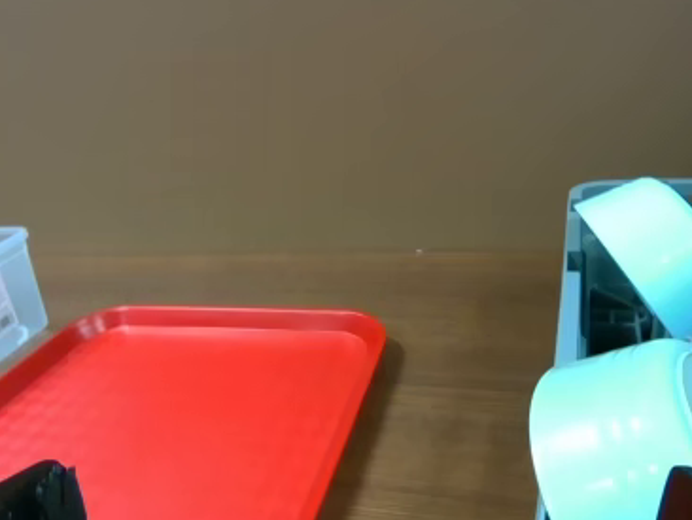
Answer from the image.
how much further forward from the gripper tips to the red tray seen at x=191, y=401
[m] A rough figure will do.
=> Roughly 0.29 meters ahead of the tips.
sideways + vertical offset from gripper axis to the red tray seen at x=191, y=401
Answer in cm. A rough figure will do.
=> It's 13 centimeters to the left and 20 centimeters down.
